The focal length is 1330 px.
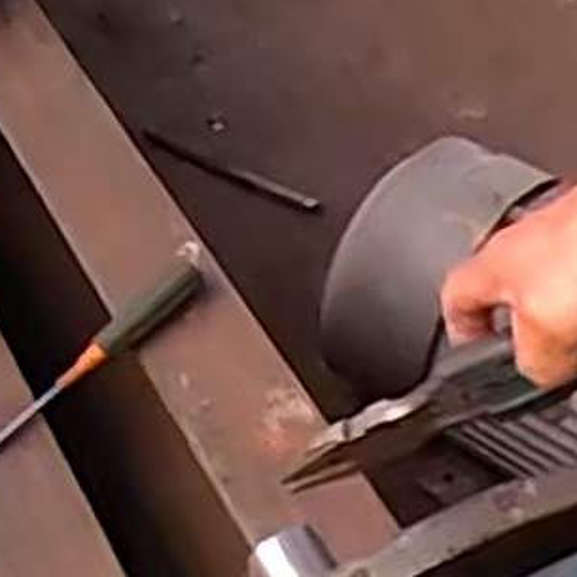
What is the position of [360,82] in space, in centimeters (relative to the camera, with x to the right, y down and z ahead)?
(8.7, -25.1, 162.7)

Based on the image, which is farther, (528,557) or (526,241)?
(526,241)

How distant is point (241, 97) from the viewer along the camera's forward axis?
158.7cm

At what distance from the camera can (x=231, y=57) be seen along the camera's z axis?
1625 mm

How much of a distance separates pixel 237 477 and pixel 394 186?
0.447m

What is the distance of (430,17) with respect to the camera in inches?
64.63

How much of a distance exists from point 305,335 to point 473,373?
685 millimetres

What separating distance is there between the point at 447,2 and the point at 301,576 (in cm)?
118.4

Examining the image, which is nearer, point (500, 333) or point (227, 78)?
point (500, 333)

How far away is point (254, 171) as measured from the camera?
1483 mm

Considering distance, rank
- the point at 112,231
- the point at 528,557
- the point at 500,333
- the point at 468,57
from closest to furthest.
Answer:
the point at 528,557 → the point at 500,333 → the point at 112,231 → the point at 468,57

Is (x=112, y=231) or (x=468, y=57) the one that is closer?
(x=112, y=231)

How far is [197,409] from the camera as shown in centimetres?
78.7

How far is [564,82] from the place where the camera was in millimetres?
1569

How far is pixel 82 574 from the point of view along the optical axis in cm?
73.8

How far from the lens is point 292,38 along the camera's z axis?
1627 millimetres

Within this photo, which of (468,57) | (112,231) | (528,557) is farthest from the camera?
(468,57)

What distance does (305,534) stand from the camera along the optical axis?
58.7 cm

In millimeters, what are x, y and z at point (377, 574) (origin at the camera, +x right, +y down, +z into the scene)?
(27, 89, 426)

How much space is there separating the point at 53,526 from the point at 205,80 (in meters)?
0.945

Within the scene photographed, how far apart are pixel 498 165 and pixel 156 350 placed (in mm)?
443

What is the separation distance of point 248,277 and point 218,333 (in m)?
0.516

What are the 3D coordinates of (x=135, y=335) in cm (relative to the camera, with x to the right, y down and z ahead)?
(-9.4, 2.9, 81.7)
